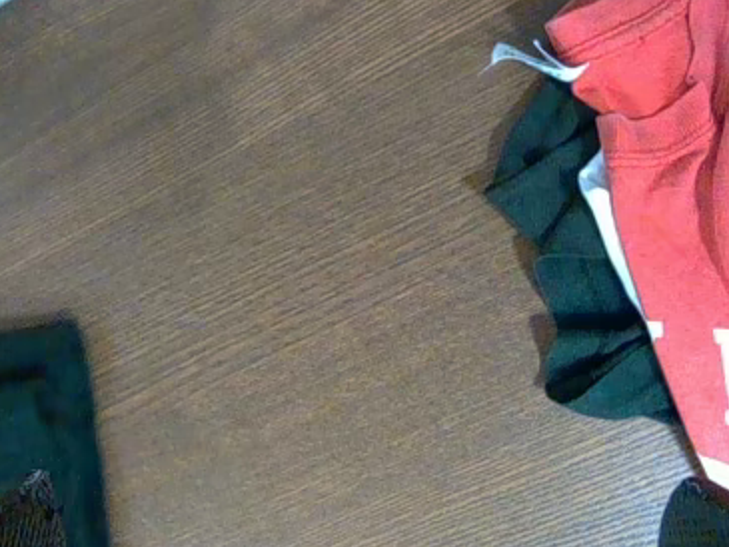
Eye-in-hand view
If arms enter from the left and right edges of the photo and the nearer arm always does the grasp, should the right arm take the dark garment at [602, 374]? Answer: Yes
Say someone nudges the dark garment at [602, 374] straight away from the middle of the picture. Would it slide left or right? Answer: Right
